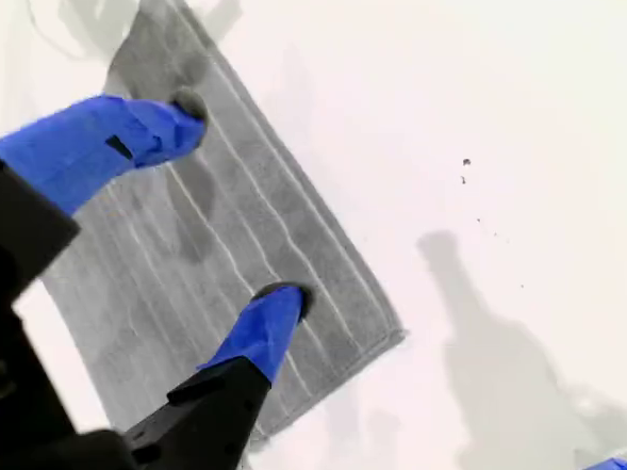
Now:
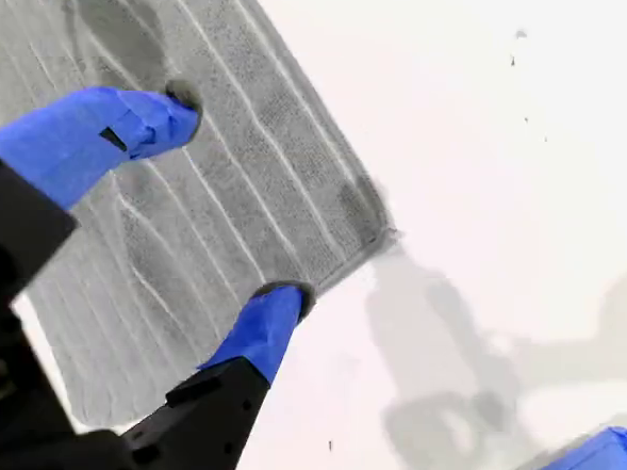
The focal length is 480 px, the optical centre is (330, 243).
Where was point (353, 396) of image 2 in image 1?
[371, 465]
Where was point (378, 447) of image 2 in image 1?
out of view
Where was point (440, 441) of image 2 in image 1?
out of view
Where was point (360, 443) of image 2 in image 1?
out of view
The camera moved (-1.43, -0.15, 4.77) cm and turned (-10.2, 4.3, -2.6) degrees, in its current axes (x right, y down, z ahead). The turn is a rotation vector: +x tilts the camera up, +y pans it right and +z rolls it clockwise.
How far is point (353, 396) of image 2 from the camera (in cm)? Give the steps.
In image 1: (371, 465)
Lens distortion: small
With the camera's turn undone = (371, 465) rotated by (10.2, -4.3, 2.6) degrees = (326, 368)
Shift in y = 368 - 396 = -28 px
Pixels from centre = 368 - 243 = 125 px
Depth = (focal length × move down - pixels from centre × move ahead) / shift = (480 × (-0.15) - 125 × 4.77) / (-28) = (-72 - 596.25) / (-28) = -668.25 / (-28) = 23.9 cm
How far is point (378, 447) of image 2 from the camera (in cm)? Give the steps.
In image 1: out of view, so can't triangulate
Estimated depth ≈ 22.9 cm
